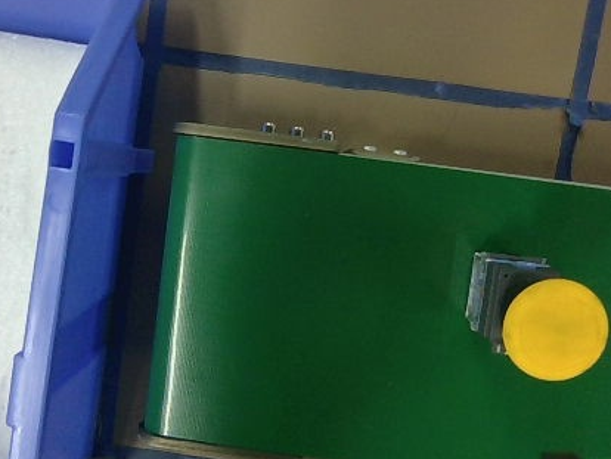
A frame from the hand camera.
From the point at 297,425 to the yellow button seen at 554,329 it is 0.132m.
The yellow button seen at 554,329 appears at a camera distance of 0.268m.
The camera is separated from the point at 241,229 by 0.327m.
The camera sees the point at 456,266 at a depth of 0.329m.
